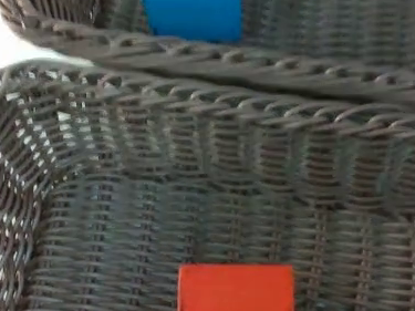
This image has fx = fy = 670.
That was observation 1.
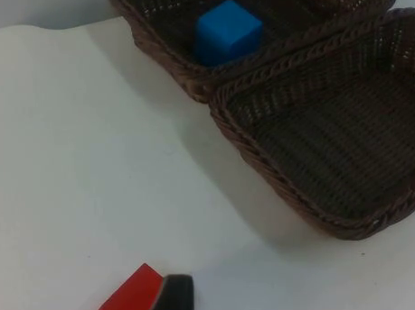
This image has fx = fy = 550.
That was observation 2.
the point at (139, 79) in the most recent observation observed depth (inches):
24.3
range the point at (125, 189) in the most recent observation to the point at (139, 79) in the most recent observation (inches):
6.1
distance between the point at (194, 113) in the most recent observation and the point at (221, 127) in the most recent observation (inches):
3.8
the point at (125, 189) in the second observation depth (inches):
20.4
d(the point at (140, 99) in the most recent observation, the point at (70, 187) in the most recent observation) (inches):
5.3
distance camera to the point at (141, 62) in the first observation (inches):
12.8
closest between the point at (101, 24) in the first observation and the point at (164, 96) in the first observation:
point at (164, 96) in the first observation
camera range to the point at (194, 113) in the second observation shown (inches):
23.3
